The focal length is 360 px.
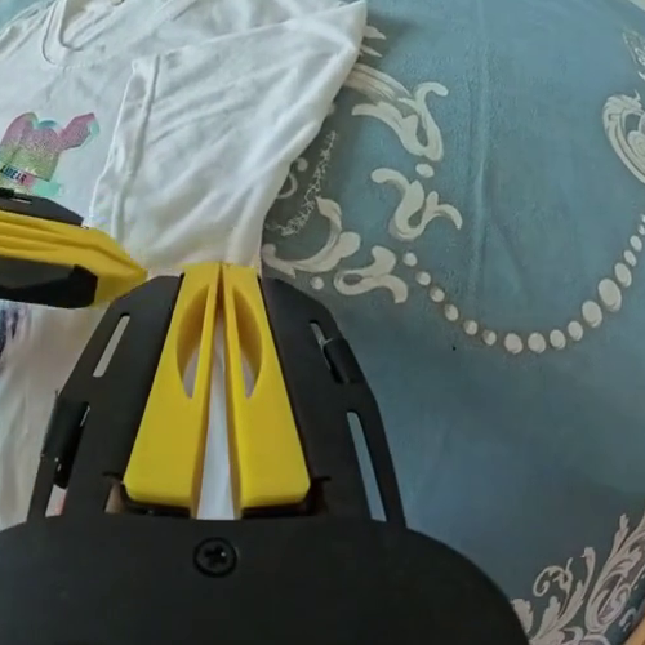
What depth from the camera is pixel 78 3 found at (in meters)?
0.265

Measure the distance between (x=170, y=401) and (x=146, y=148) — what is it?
0.220 metres

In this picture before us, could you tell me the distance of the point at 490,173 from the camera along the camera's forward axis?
0.215 metres

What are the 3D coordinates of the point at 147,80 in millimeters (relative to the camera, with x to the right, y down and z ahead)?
(-134, -201, 230)

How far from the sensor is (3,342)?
18.1 cm

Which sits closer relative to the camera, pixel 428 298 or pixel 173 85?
pixel 428 298

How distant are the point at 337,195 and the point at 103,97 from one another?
0.224m

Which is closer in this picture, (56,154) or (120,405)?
(120,405)

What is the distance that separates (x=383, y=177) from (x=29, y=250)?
0.653 ft

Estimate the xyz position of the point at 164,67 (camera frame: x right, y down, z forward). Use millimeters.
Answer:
(-120, -213, 232)

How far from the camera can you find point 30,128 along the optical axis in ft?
0.734

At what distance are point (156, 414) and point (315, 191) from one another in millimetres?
178

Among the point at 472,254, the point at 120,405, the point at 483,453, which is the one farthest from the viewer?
the point at 472,254

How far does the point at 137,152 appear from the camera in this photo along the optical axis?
214 mm

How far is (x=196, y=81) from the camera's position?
228 millimetres

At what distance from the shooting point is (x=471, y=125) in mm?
223

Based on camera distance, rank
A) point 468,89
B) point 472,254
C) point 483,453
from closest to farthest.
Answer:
point 483,453
point 472,254
point 468,89

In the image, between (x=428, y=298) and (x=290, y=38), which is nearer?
(x=428, y=298)

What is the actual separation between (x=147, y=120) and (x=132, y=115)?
1.9cm

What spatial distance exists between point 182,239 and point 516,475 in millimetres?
229

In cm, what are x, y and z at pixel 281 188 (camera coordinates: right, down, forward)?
(-2.3, -8.2, 21.2)

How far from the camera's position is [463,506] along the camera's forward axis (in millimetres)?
172

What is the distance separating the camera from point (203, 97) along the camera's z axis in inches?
8.82
